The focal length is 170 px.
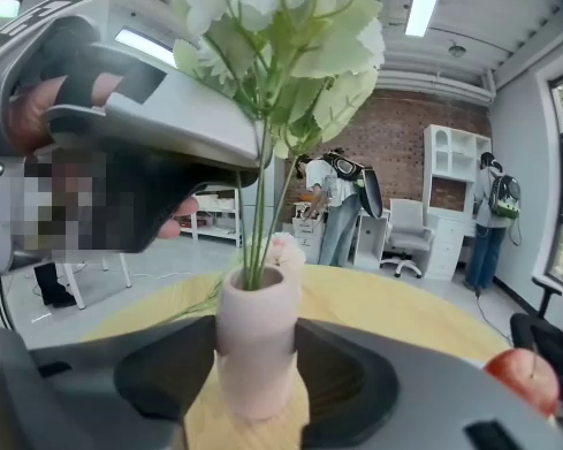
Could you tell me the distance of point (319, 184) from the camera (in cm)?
150.6

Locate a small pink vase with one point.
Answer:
[256,340]

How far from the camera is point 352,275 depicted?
37.9cm

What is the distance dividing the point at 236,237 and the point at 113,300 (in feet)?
5.936

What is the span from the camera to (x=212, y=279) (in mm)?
336

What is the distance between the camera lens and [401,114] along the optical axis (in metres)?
2.083

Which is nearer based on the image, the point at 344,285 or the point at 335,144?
the point at 344,285

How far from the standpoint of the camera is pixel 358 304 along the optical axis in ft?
0.924

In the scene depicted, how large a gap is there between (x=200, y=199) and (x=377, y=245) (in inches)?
111.16

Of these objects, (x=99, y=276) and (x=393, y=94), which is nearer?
(x=99, y=276)

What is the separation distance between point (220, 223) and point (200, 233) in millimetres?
512

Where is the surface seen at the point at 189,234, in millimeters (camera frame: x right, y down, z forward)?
(-1874, 175, 3248)

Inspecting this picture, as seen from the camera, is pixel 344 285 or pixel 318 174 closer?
pixel 344 285

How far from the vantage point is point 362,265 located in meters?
2.134

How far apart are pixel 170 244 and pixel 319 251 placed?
7.936ft

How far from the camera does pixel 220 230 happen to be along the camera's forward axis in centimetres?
293.3

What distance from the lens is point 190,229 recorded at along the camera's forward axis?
296.9 centimetres

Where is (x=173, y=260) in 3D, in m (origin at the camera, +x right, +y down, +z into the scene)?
(-1.405, 0.459, 1.980)
